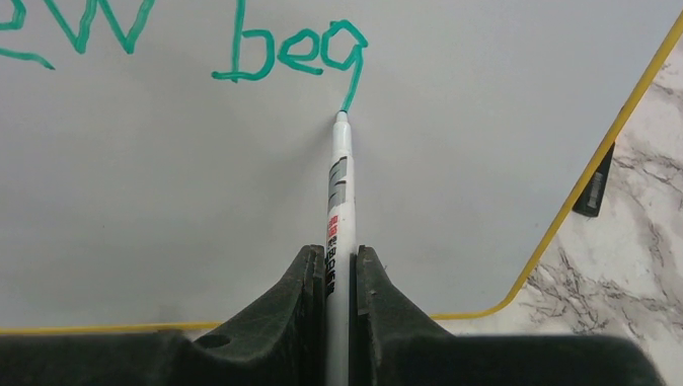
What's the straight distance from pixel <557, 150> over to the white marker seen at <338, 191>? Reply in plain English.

Roughly 0.123 meters in a straight line.

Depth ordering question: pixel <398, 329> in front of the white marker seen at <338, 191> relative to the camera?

Yes.

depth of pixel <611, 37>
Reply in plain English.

0.178 meters or so.

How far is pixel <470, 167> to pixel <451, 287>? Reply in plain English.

Best guess: 0.101 meters.

